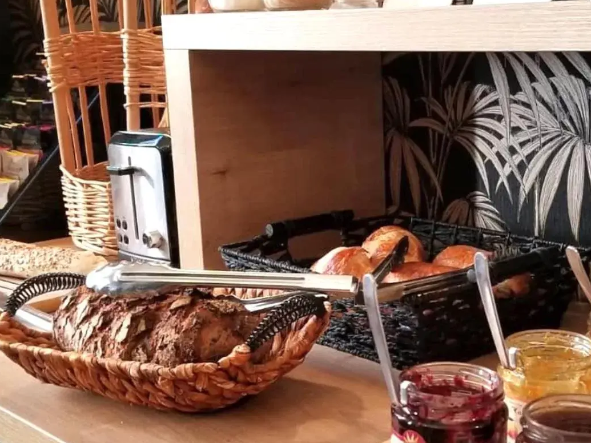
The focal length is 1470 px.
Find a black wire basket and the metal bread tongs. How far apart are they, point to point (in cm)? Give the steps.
Black wire basket: pixel (430, 308), depth ~ 133.2 cm
Metal bread tongs: pixel (229, 280), depth ~ 129.7 cm
Gap in the image plane ~ 18.0 cm
Depth gap = 133.2 - 129.7 = 3.5 cm
Straight-line distance = sqrt(gap in the image plane**2 + depth gap**2) = sqrt(18.0**2 + 3.5**2) = 18.3 cm
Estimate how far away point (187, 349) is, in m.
1.284
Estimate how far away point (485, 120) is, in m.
1.676
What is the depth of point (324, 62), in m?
1.749
